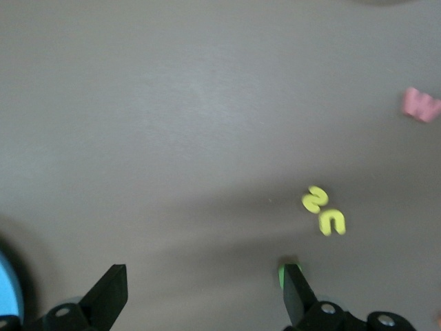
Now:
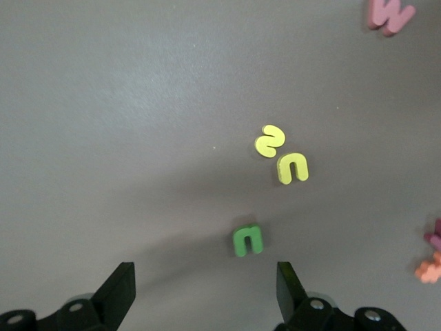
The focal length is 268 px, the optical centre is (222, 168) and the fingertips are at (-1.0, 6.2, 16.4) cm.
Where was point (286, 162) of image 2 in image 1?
[327, 217]
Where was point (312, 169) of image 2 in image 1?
[349, 226]
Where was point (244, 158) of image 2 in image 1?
[292, 210]
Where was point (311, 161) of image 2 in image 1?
[348, 219]
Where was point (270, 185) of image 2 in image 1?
[312, 234]
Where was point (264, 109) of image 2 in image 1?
[312, 173]
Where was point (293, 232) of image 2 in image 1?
[329, 274]
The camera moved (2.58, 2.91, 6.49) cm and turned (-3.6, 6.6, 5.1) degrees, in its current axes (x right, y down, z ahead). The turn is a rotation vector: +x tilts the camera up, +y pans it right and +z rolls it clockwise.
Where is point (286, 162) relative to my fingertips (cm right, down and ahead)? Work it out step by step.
In image 1: (327, 217)
Lens distortion: small
Without the rotation = (327, 217) rotated by (3.6, -6.6, -5.1) degrees = (295, 191)
Disparity in y = 191 - 162 = 29 px
Pixels from centre = 191 - 168 = 23 px
Depth = (focal length * move down - pixels from centre * move ahead) / disparity = (268 * 2.91 - 23 * 6.49) / 29 = (779.88 - 149.27) / 29 = 630.61 / 29 = 21.7 cm
Right of the camera = (x - centre x) * depth / focal length = (286 - 222) * 21.7 / 268 = 5.2 cm
Down from the camera = (y - centre y) * depth / focal length = (162 - 168) * 21.7 / 268 = -0.5 cm
Offset = (right, down, depth) - fingertips = (5.2, -0.5, 21.7) - (-1.0, 6.2, 16.4) = (6.2, -6.7, 5.3) cm
Between the fingers? no
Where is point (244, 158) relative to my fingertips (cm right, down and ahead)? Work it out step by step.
In image 1: (292, 210)
Lens distortion: small
Without the rotation = (292, 210) rotated by (3.6, -6.6, -5.1) degrees = (262, 187)
Disparity in y = 187 - 158 = 29 px
Pixels from centre = 187 - 168 = 19 px
Depth = (focal length * move down - pixels from centre * move ahead) / disparity = (268 * 2.91 - 19 * 6.49) / 29 = (779.88 - 123.31) / 29 = 656.57 / 29 = 22.6 cm
Right of the camera = (x - centre x) * depth / focal length = (244 - 222) * 22.6 / 268 = 1.9 cm
Down from the camera = (y - centre y) * depth / focal length = (158 - 168) * 22.6 / 268 = -0.8 cm
Offset = (right, down, depth) - fingertips = (1.9, -0.8, 22.6) - (-1.0, 6.2, 16.4) = (2.9, -7.0, 6.2) cm
Between the fingers? no
